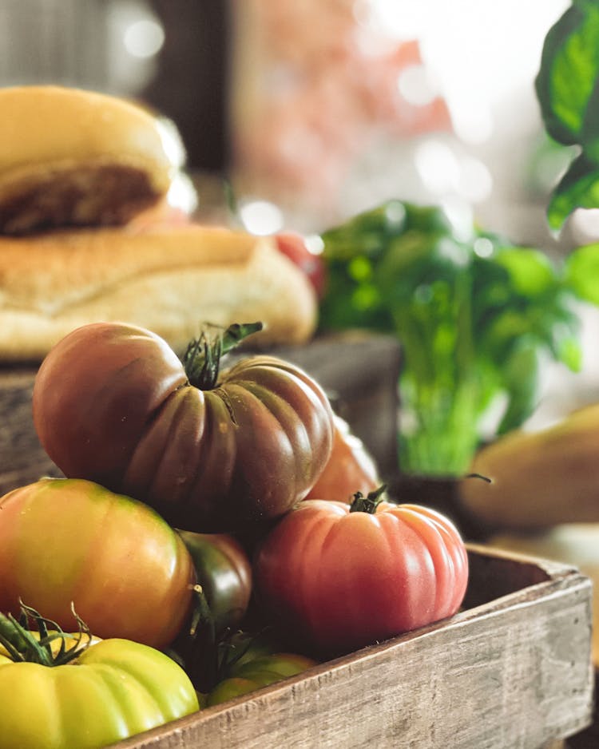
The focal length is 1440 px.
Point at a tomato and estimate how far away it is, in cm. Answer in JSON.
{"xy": [181, 426], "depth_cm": 47.1}
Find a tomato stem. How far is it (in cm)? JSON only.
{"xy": [213, 351], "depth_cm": 49.6}
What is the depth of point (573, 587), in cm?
54.3
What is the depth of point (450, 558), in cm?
49.2
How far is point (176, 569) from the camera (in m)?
0.470
